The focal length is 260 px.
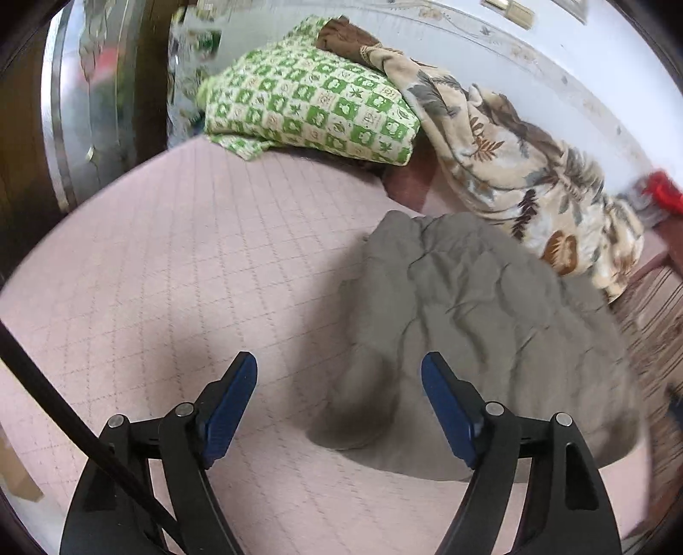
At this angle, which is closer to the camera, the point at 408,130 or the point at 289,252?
the point at 289,252

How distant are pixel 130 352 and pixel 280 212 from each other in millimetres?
298

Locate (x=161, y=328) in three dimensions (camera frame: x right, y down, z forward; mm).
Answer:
(-180, 43, 218)

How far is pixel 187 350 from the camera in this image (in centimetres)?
21.3

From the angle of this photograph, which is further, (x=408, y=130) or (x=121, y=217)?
(x=408, y=130)

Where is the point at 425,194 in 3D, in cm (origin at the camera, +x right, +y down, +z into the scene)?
(19.3, -20.5, 54.5)

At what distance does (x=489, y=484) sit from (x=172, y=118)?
100.9 centimetres

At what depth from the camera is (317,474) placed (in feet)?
0.56

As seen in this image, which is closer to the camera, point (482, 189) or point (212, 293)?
point (212, 293)

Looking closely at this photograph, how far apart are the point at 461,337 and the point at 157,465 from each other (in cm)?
26.5

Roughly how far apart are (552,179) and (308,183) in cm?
59.8

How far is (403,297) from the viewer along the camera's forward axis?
0.692 ft

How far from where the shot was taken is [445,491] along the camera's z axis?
0.17 meters

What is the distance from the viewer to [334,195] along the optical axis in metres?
0.47

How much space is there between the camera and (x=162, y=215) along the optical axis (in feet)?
1.09

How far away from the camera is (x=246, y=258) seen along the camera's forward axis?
315 mm

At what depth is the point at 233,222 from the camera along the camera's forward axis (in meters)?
0.36

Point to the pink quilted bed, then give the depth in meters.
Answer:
(170, 278), 0.263 meters
